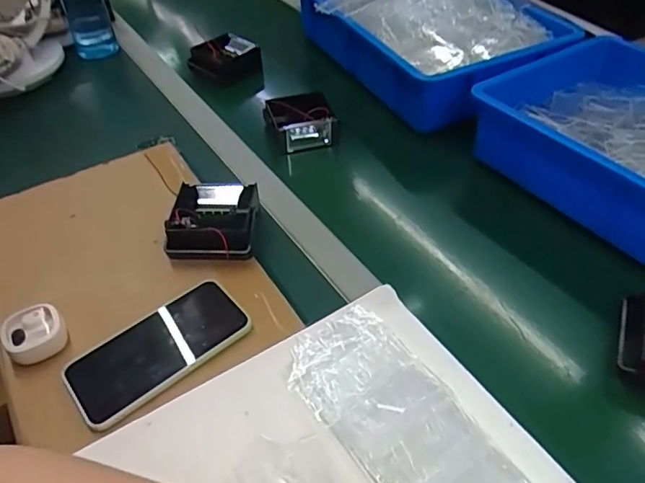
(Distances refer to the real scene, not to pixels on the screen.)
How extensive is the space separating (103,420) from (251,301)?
0.165 metres

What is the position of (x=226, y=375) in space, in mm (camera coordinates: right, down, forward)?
(-84, 116, 462)

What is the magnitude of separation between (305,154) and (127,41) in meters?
0.617

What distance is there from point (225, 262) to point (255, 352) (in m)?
0.115

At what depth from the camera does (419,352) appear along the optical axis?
472 millimetres

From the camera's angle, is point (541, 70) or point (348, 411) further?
point (541, 70)

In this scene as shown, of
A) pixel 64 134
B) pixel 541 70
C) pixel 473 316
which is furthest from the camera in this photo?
pixel 64 134

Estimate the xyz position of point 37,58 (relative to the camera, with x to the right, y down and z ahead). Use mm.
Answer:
(-462, -298, 860)

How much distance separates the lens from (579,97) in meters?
0.744

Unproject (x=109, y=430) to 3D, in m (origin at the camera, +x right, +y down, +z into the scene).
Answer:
(-0.173, 0.153, 0.430)

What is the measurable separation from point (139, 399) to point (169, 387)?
0.081 feet

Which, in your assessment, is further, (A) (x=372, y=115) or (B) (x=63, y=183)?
(A) (x=372, y=115)

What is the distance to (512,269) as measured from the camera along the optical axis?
80.5cm

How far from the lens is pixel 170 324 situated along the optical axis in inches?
19.27

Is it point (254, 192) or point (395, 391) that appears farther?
point (254, 192)

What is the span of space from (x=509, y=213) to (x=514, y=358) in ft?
0.693

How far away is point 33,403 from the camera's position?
491mm

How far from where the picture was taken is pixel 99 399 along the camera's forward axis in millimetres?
444

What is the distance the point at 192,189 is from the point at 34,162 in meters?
0.511

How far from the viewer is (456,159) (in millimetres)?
760

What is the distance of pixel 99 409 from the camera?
43.5cm

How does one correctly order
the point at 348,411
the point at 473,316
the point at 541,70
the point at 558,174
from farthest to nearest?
the point at 473,316
the point at 541,70
the point at 558,174
the point at 348,411

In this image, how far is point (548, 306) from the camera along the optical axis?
801 millimetres
